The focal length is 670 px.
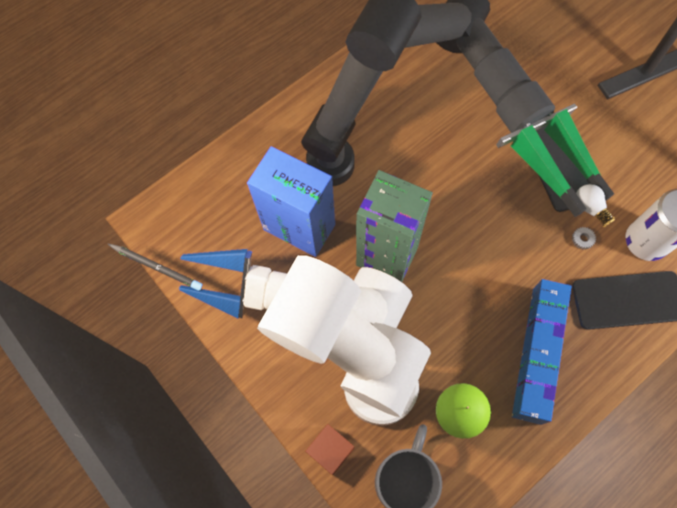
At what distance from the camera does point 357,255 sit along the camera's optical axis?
0.962m

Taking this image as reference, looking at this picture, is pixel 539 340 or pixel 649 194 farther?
pixel 649 194

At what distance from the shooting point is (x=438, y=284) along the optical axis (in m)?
0.998

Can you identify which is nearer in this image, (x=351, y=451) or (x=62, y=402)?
(x=62, y=402)

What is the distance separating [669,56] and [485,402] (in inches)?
26.16

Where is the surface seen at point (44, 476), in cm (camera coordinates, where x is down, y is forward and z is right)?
(53.6, 163.1, -70.8)

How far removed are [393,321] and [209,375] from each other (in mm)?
960

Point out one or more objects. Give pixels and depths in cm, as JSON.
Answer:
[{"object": "box", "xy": [390, 224], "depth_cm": 81.0}, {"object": "pen", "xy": [157, 266], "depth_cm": 88.0}, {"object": "bulb", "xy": [595, 203], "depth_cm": 78.8}, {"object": "cube", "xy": [330, 449], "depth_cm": 88.0}]

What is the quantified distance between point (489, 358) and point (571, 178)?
31.2cm

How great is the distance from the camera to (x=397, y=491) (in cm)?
90.1

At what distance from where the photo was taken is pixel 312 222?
2.934ft

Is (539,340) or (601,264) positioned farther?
(601,264)

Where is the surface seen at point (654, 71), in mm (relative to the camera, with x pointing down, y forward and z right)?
(-297, 1095, 515)

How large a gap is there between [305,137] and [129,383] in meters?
0.680

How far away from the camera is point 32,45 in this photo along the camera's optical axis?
6.688 ft

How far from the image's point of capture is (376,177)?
0.831 meters

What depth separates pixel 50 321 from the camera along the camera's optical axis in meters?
1.105

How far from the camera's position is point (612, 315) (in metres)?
0.969
